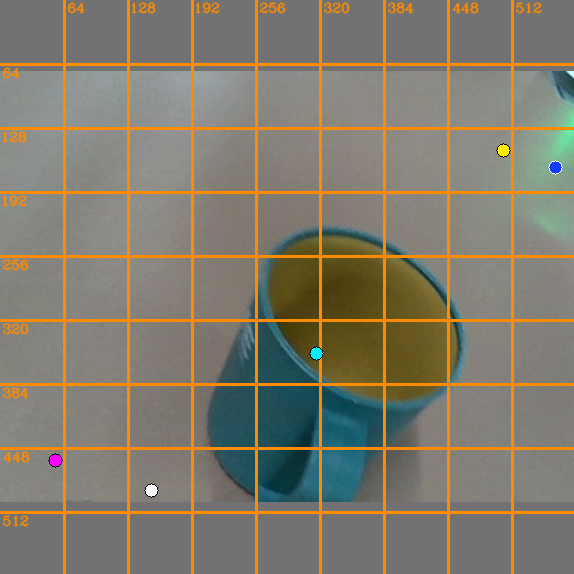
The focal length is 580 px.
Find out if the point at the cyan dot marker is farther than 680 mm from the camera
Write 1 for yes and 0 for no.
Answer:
0
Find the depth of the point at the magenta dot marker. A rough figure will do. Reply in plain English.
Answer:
I'd say 230 mm.
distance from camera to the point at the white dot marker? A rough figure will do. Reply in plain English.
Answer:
It's about 235 mm away.
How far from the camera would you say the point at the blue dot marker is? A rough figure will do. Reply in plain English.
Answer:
Estimated at 584 mm.
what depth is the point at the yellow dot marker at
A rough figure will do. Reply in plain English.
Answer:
566 mm.
